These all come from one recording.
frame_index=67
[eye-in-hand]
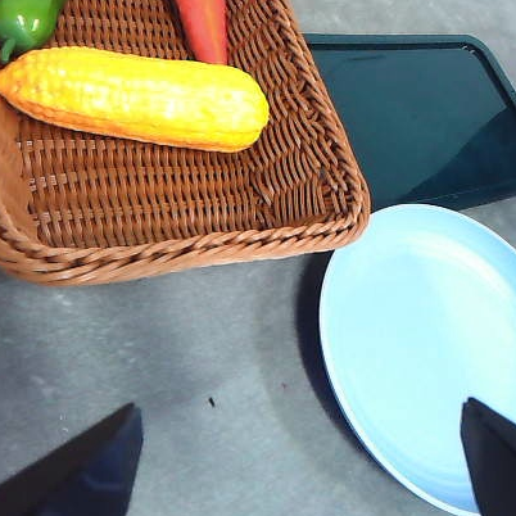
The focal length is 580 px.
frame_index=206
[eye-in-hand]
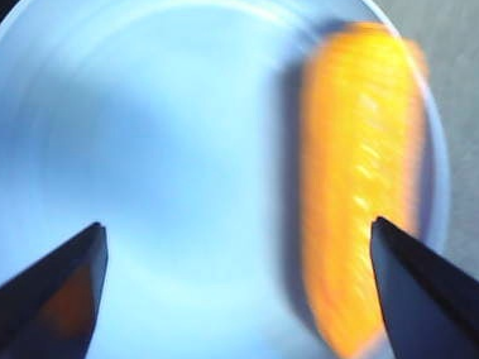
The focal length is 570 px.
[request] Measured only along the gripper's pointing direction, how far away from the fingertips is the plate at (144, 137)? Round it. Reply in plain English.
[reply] 0.11m ahead.
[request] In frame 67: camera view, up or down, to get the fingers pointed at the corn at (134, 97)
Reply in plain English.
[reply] Up from the camera's view.
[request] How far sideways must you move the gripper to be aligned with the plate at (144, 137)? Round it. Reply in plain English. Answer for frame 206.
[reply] 0.04m left, more or less.
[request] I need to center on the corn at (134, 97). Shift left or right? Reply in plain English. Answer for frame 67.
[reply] Confirmed: left.
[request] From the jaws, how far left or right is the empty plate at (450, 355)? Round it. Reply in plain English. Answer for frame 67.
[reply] Around 0.10m right.
